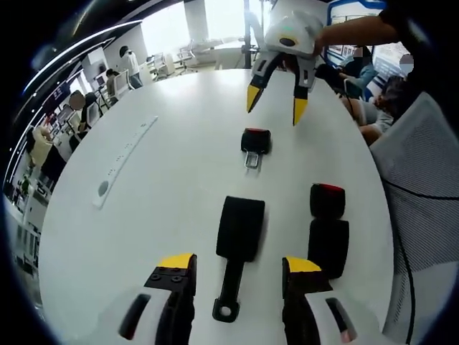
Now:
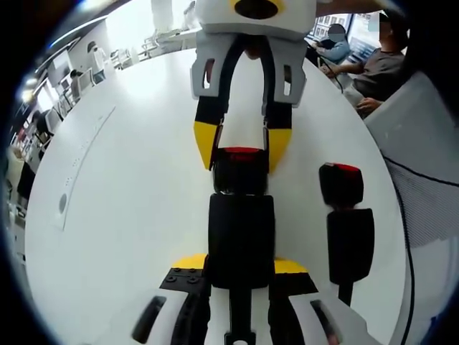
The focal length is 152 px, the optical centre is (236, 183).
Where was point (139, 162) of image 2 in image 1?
[177, 166]
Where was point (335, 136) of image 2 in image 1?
[335, 160]
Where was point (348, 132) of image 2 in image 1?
[350, 157]
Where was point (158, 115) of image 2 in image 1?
[194, 132]
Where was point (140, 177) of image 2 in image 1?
[177, 178]
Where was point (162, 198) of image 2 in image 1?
[192, 194]
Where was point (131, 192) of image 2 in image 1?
[169, 187]
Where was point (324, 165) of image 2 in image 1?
[314, 184]
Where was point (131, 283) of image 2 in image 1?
[155, 251]
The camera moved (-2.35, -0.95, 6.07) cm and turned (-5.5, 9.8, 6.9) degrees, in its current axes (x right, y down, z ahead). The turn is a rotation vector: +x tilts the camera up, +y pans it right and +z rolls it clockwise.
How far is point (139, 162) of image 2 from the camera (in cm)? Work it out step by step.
In image 1: (177, 166)
Lens distortion: too large to triangulate
Depth ≈ 16.2 cm
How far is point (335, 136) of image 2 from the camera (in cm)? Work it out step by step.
In image 1: (335, 160)
Lens distortion: too large to triangulate
Depth ≈ 19.5 cm
